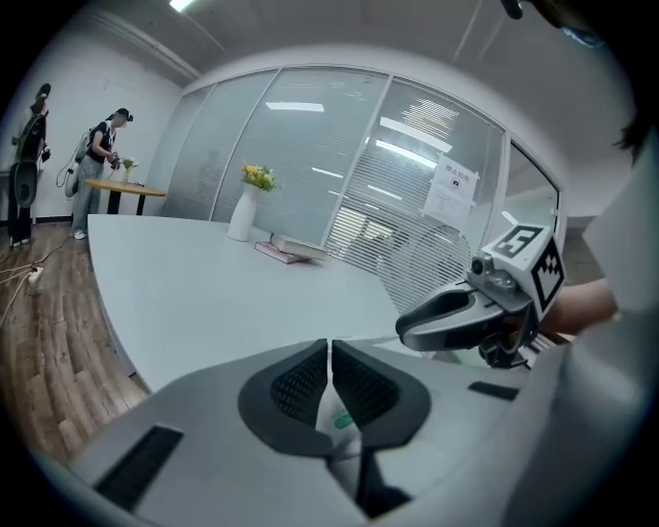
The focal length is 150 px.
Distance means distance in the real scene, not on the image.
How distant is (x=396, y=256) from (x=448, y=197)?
0.551 m

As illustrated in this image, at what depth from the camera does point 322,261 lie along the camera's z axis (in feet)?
2.627

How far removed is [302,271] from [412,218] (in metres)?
0.811

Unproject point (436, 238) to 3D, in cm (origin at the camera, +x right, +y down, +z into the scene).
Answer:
(71.1, -17.0, 91.0)

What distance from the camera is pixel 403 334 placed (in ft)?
0.465

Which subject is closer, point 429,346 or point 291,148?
point 429,346

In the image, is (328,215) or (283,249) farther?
(328,215)

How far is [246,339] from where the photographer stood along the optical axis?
17.8cm

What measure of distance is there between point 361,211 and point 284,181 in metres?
0.611

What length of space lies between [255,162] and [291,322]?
4.486 ft

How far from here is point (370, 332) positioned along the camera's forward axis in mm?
307

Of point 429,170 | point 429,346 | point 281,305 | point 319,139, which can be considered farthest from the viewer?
point 319,139

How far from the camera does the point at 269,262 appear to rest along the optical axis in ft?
1.616

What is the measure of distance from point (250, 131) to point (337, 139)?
827 millimetres

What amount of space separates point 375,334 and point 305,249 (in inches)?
16.32

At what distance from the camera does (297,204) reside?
105.8 cm

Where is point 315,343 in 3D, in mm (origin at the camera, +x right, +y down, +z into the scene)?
(-9, 56, 102)

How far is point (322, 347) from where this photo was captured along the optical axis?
0.326ft

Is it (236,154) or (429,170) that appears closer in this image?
(429,170)

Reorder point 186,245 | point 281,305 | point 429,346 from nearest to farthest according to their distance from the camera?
point 429,346, point 281,305, point 186,245

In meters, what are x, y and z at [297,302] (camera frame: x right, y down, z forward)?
(-0.069, 0.083, 0.327)

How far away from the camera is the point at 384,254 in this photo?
991mm

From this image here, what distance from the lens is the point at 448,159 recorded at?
2.646 feet
